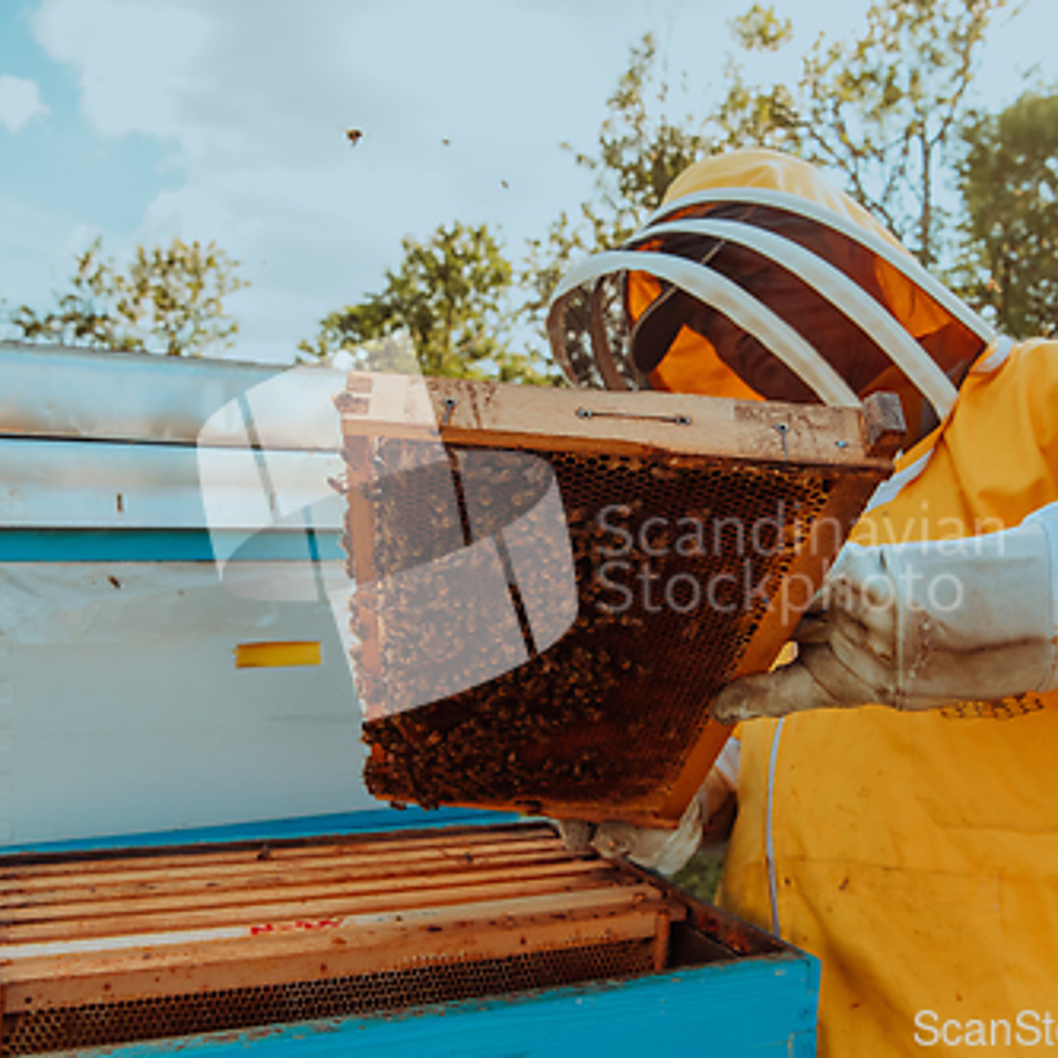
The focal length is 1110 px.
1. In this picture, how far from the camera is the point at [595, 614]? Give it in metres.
~0.846m
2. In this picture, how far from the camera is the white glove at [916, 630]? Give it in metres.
~0.757m
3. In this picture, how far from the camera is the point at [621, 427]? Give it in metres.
~0.702m
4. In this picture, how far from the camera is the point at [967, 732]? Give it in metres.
~0.953m
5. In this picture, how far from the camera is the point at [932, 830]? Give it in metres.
~0.957m
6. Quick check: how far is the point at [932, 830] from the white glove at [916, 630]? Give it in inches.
~11.3in
